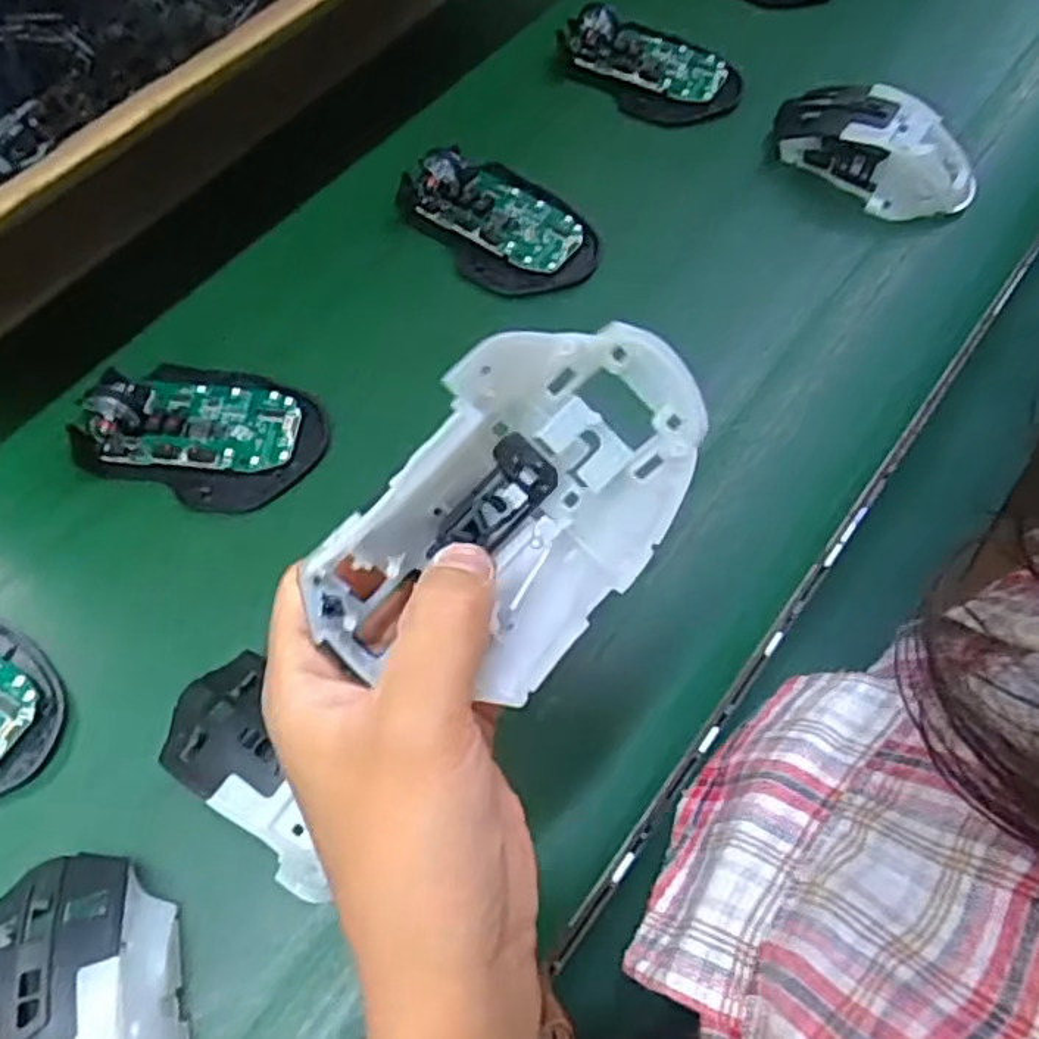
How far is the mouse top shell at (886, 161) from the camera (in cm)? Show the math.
Edges: (792, 97), (971, 204)
True span ~ 11.9 cm
Apparent span = sqrt((971 - 792)**2 + (204 - 97)**2) = 209 px
Focal length ~ 850 px
Depth = focal length * true span / apparent span = 850 * 11.9 / 209 = 48.4 cm
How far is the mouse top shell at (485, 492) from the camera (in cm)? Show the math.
Edges: (638, 326), (368, 683)
True span ~ 12.1 cm
Apparent span = sqrt((638 - 368)**2 + (683 - 326)**2) = 448 px
Depth = focal length * true span / apparent span = 850 * 12.1 / 448 = 23.0 cm
